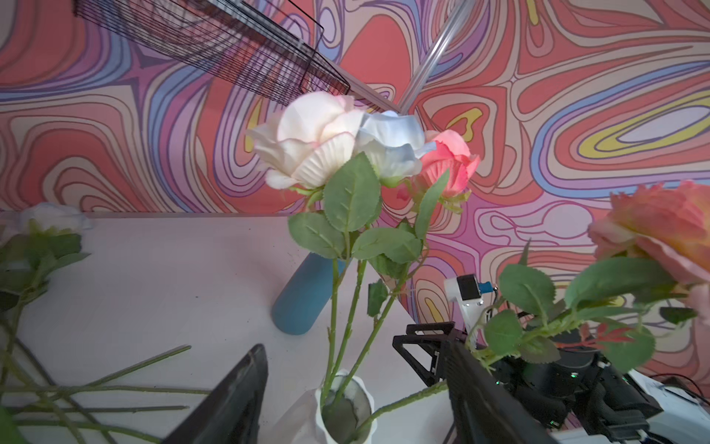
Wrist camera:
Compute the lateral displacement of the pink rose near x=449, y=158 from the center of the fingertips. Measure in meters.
0.083 meters right.
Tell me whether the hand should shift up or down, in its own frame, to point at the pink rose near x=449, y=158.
Up.
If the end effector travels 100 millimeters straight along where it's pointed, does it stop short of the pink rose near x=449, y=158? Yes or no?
Yes.
